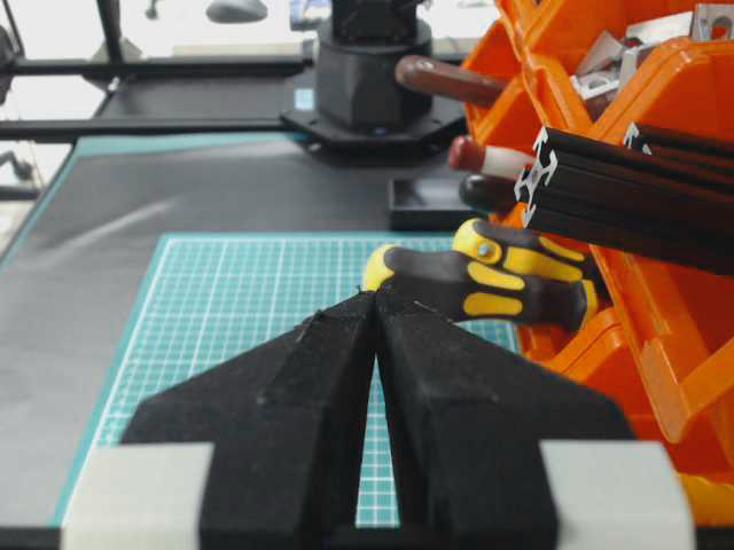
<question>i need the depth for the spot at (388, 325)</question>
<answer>Approximately 4.9 inches.</answer>
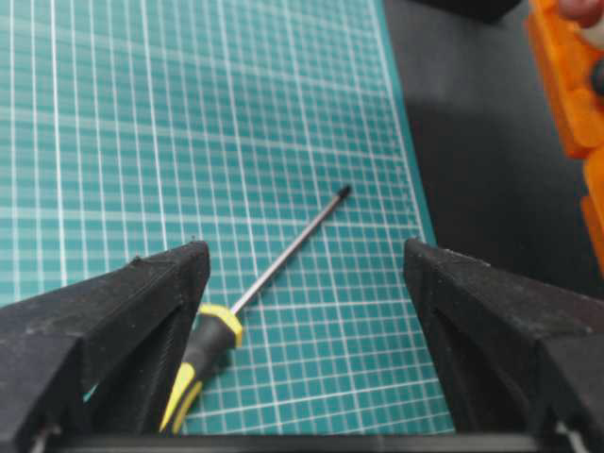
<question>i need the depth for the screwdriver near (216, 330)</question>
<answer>Approximately 11.0 inches.</answer>
